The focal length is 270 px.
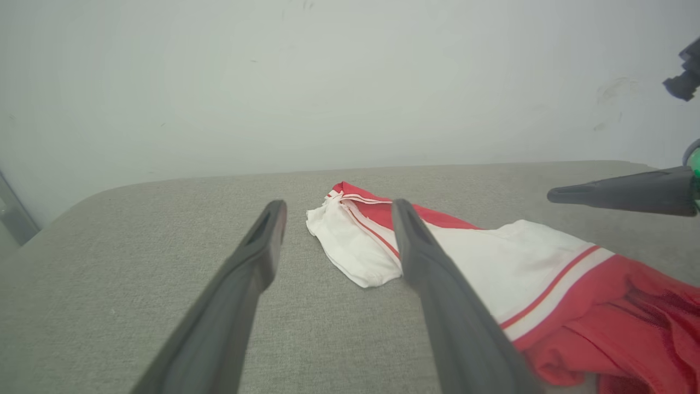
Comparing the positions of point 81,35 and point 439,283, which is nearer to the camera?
point 439,283

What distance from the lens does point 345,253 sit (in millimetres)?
267

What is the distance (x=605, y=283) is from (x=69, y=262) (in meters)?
0.50

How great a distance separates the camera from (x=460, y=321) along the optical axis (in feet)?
0.20

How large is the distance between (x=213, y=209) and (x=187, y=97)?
0.30 m

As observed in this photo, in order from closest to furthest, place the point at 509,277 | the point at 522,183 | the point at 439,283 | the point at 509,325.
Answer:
1. the point at 439,283
2. the point at 509,325
3. the point at 509,277
4. the point at 522,183

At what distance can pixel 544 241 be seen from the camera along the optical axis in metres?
0.22

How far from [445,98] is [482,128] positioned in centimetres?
12.7

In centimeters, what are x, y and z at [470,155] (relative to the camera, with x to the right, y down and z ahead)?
(30.4, -8.3, 66.1)

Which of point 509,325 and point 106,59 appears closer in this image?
point 509,325

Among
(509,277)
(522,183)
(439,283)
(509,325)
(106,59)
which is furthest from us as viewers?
(106,59)

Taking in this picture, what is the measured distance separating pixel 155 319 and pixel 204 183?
0.818 feet

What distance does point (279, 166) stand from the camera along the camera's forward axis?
61.8 cm

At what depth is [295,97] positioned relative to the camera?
0.55 meters

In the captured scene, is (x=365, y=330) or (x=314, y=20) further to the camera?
(x=314, y=20)

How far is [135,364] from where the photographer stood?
18.8 centimetres

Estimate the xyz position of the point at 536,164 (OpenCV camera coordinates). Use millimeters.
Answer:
(344, -43, 478)

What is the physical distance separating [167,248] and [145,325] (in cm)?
9.3

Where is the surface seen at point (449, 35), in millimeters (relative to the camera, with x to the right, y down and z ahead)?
(201, -302, 519)

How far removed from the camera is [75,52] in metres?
0.46

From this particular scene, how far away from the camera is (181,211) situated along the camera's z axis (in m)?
0.35

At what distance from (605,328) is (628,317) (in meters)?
0.02

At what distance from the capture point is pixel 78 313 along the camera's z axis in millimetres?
221
